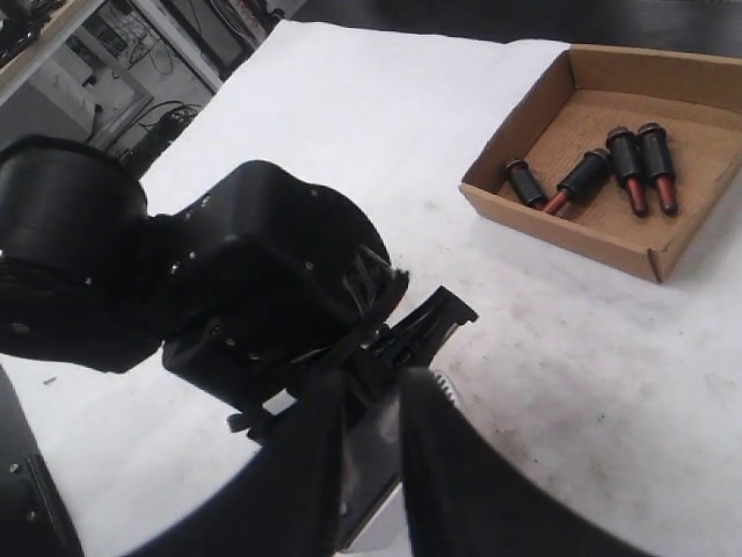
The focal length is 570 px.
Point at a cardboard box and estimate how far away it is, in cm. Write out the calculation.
Position in the image: (596, 89)
Edges: (571, 249), (649, 50)
Span in pixels = √((649 - 571)² + (249 - 50)²) = 214 px
Real span ≈ 16.2 cm
Depth = focal length · real span / span in pixels = 570 · 16.2 / 214 = 43.1 cm
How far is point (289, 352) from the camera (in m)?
0.247
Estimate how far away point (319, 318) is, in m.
0.229
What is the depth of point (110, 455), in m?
0.526
